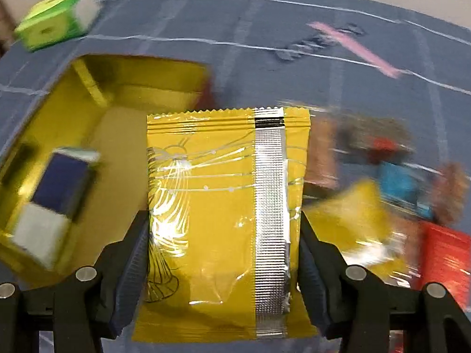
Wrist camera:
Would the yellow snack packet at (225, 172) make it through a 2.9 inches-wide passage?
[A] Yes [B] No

A

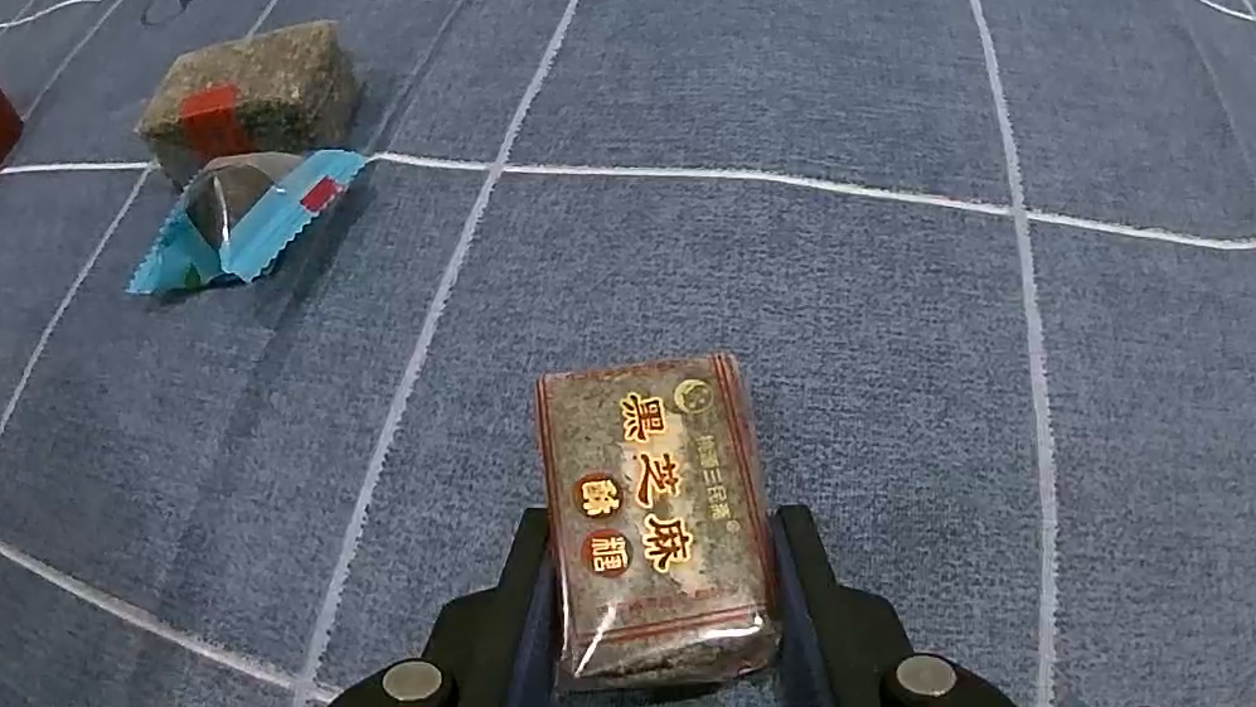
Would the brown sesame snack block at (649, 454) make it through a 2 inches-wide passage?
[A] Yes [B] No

A

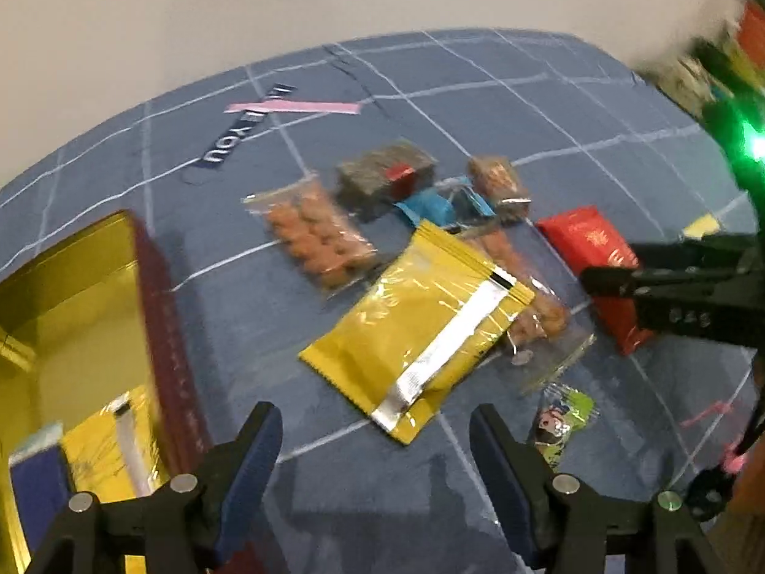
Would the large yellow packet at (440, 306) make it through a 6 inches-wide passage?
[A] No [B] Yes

B

